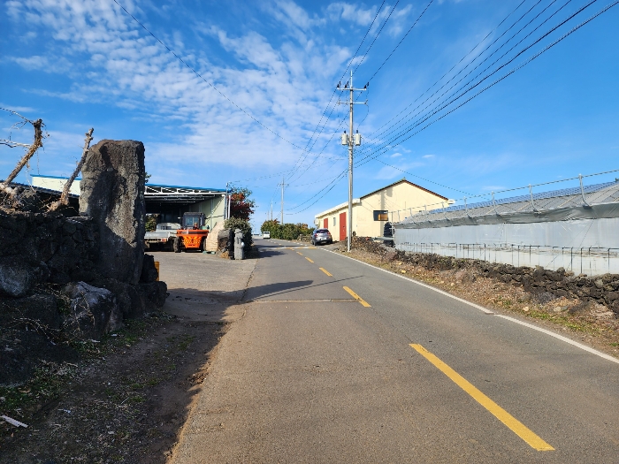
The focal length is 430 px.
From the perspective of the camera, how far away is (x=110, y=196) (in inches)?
326

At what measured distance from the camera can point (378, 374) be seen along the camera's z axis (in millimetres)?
5125

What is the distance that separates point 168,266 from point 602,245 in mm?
15308

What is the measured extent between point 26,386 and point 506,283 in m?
11.7

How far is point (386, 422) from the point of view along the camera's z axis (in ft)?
12.8

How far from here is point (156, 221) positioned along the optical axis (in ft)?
119

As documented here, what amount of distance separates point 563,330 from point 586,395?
357 cm

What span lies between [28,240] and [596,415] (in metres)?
6.66

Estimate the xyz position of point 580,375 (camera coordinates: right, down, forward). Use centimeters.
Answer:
(327, 173, 519)

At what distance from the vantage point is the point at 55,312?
201 inches

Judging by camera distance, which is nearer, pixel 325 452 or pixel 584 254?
pixel 325 452

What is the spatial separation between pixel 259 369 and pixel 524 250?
9.91m

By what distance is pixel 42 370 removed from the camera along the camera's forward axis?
445cm

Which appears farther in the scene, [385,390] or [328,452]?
[385,390]

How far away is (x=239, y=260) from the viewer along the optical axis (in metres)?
24.5

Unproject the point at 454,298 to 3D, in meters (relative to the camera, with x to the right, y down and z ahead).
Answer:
(3.78, 1.72, 11.20)

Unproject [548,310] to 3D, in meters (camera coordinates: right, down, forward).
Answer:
(5.28, 1.74, 9.50)

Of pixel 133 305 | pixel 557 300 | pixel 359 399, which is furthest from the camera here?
pixel 557 300

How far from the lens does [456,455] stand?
3.34 metres

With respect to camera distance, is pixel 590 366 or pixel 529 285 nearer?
pixel 590 366

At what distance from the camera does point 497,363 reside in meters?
5.59

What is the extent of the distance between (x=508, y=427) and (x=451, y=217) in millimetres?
15254

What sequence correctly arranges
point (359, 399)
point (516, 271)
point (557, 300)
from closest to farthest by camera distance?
point (359, 399), point (557, 300), point (516, 271)
